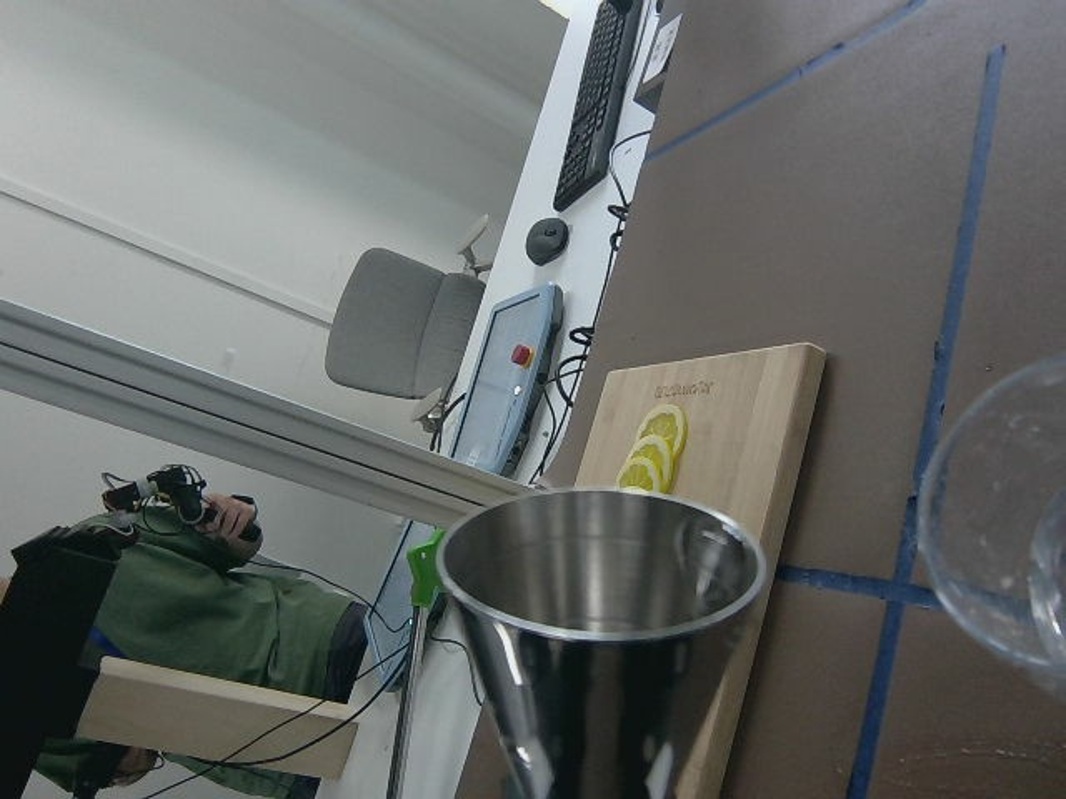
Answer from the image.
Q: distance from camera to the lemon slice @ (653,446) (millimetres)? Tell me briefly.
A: 574 millimetres, roughly.
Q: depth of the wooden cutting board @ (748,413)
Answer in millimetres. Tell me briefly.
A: 509 millimetres from the camera.
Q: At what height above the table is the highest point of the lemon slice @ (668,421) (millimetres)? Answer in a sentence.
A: It reaches 20 millimetres.
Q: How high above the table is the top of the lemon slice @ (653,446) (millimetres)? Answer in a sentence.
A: It reaches 26 millimetres.
